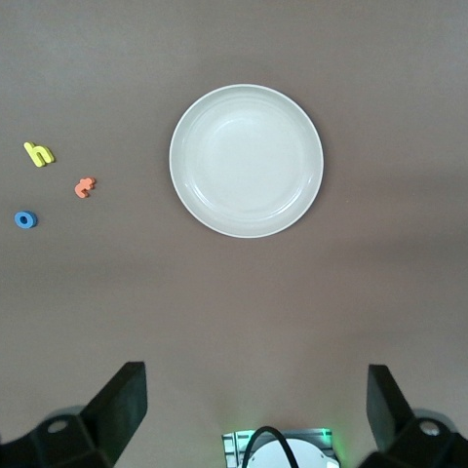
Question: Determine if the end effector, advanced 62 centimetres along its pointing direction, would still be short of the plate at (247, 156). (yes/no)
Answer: no

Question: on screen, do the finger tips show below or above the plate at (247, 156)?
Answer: below

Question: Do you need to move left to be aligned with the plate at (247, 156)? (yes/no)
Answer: yes

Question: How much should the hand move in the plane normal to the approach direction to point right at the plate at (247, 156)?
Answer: left: 3.6 centimetres / up: 12.5 centimetres

